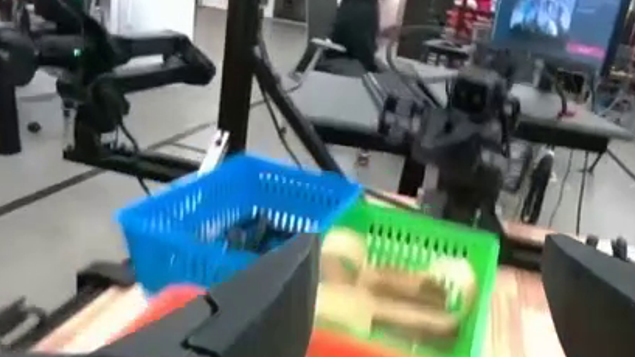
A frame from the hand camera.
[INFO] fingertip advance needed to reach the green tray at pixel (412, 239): 23.1 centimeters
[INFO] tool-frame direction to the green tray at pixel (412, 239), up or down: down
